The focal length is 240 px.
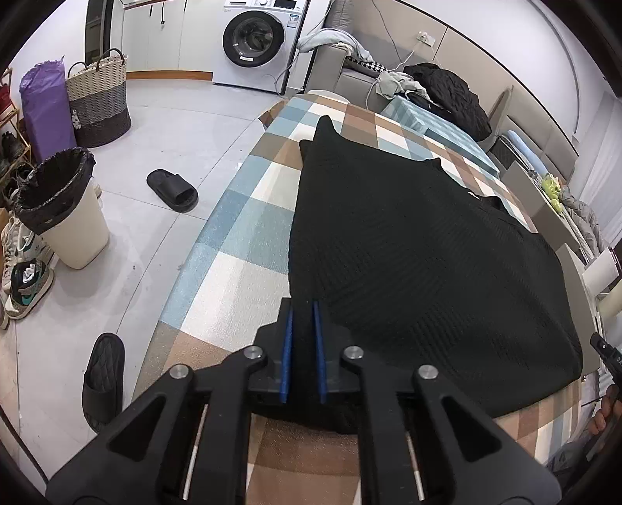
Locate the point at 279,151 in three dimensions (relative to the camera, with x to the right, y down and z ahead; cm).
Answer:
(-4.2, -13.6, 30.5)

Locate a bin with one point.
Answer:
[65,217]

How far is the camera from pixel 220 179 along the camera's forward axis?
102.0cm

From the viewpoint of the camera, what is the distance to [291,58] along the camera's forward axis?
62.25 inches

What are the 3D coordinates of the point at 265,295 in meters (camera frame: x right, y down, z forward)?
(-0.035, 0.033, 0.180)

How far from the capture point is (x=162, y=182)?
858 millimetres

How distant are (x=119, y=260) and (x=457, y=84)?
277.0 cm

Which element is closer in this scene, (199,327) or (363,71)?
(199,327)

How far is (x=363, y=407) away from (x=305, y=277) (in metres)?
0.114

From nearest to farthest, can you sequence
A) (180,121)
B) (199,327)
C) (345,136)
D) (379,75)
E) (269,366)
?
(269,366) < (199,327) < (345,136) < (180,121) < (379,75)

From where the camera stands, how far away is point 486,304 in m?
0.209

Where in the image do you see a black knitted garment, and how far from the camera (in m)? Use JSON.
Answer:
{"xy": [408, 252], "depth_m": 0.217}

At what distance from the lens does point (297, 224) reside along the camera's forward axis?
0.189m

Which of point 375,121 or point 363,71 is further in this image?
point 363,71

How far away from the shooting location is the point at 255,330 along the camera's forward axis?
0.161 m

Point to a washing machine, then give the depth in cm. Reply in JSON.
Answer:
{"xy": [256, 40], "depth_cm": 144.7}

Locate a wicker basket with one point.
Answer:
(98,100)

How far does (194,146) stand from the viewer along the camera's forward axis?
112.6cm

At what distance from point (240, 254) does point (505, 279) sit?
32.8 centimetres

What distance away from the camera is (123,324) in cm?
54.9

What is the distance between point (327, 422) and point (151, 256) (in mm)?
820
